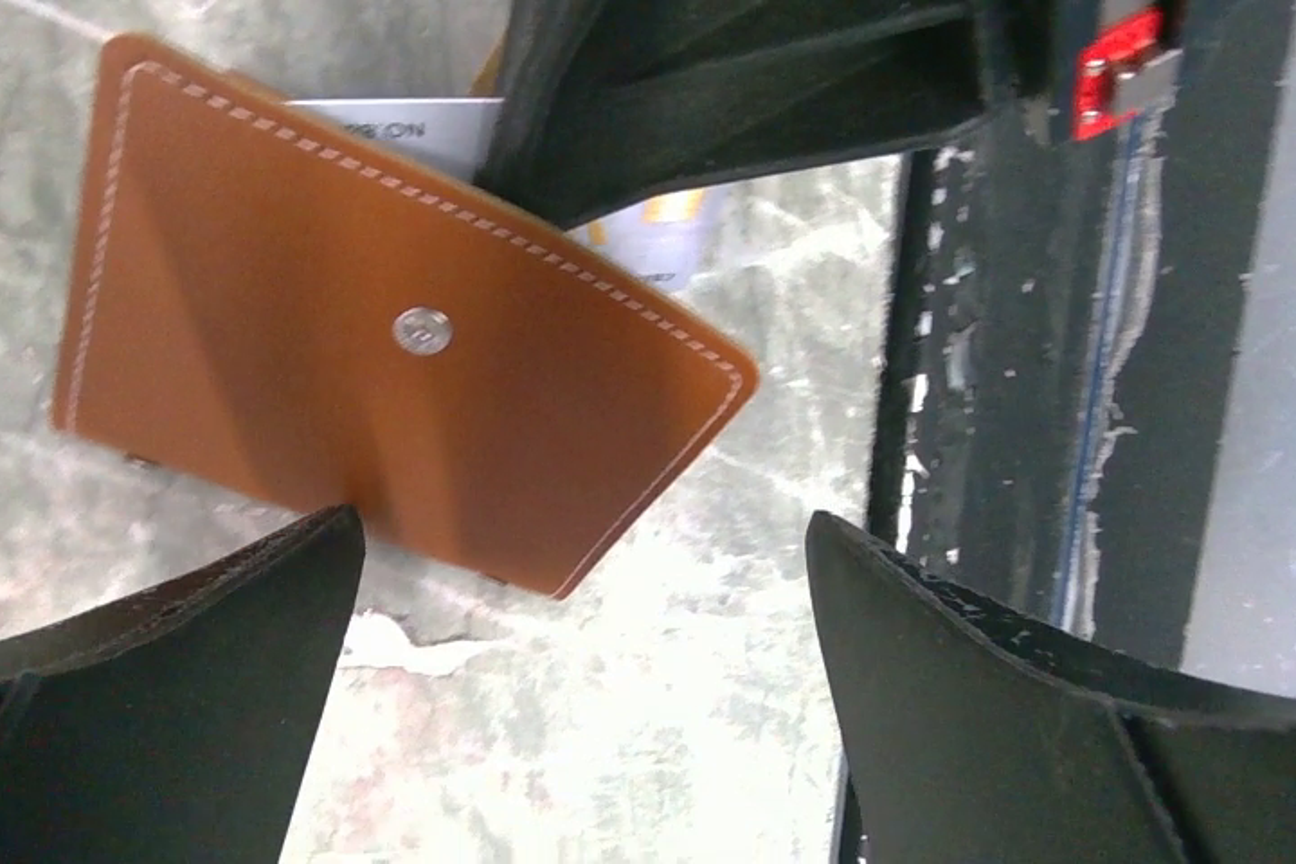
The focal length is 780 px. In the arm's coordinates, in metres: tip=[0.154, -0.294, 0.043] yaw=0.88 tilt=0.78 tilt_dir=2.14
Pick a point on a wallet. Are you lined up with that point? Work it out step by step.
Wallet: at (353, 341)
Spot straight below the gripper: (576, 522)
Offset right in the image ≈ -0.041 m
Offset up in the image ≈ 0.035 m
Image right, in the arm's axes = (cos(yaw), sin(yaw)) = (cos(0.88), sin(0.88)) = (0.637, 0.771)
Image up, in the arm's axes = (-sin(yaw), cos(yaw)) = (-0.771, 0.637)
Move = offset right × image right + offset up × image up = -0.041 × (0.637, 0.771) + 0.035 × (-0.771, 0.637) = (-0.053, -0.009) m
Goal = tip + move = (0.154, -0.294) + (-0.053, -0.009) = (0.101, -0.303) m
Distance to move = √((-0.053)² + (-0.009)²) = 0.054 m
Lined up (within 0.02 m)? 0.054 ≥ 0.02, so no
